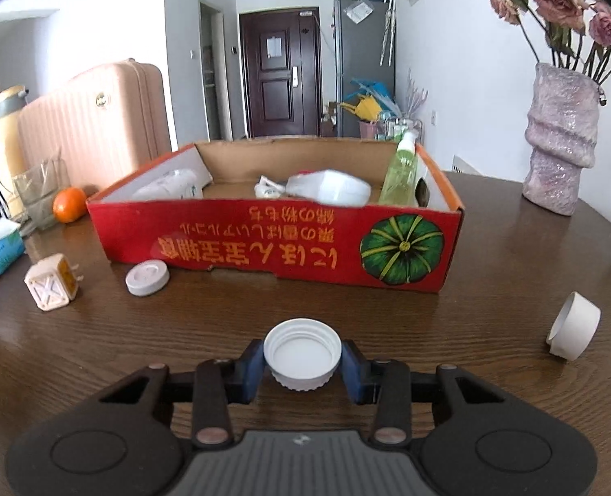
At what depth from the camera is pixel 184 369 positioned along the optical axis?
165 mm

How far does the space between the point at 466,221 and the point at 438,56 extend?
5.137 ft

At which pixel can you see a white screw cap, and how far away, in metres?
[302,354], 0.128 metres

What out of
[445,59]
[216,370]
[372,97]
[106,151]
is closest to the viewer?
[216,370]

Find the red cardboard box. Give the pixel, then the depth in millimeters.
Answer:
(269, 241), 219 millimeters

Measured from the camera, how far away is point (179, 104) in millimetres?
2431

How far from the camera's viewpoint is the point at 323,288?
0.749 feet

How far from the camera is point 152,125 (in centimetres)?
44.5

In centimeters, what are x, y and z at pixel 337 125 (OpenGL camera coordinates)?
(31.7, 123.0, -284.8)

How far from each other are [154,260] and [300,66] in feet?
15.037

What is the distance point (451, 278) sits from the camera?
23.5cm

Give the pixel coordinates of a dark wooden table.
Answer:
(485,266)

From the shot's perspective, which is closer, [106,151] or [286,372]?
[286,372]

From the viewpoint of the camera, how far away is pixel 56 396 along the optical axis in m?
0.134

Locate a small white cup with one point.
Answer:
[575,325]

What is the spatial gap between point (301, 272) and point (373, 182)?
0.746 feet

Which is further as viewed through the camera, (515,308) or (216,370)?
(515,308)

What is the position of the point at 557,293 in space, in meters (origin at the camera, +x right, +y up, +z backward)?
(0.236, -0.036, -0.209)

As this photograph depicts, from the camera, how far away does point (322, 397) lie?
0.490 ft

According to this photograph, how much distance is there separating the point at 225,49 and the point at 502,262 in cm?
425.1

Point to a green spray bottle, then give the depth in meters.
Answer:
[401, 173], 0.318 meters

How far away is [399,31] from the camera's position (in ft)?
6.853
